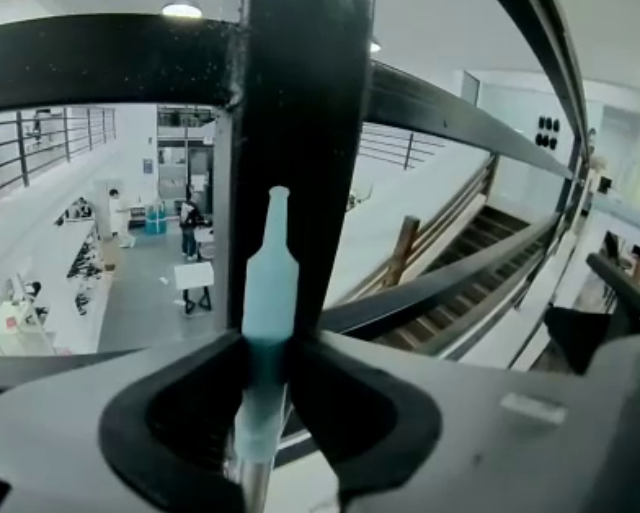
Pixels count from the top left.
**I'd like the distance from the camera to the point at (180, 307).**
Roughly 4218mm.

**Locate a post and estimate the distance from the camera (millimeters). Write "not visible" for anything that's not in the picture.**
(307, 40), 71mm

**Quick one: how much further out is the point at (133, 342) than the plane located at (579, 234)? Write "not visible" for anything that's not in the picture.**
not visible

